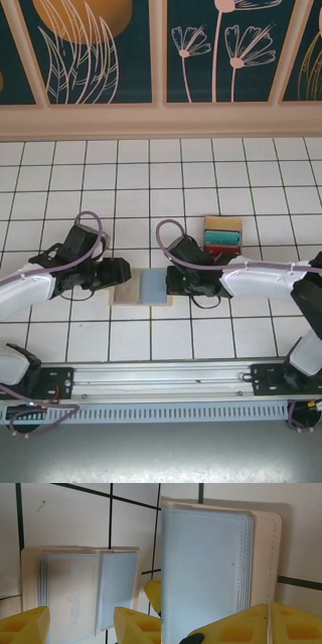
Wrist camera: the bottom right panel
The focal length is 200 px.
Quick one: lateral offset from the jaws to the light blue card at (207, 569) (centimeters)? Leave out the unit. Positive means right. -4
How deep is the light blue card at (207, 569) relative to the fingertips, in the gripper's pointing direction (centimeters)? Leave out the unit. 3
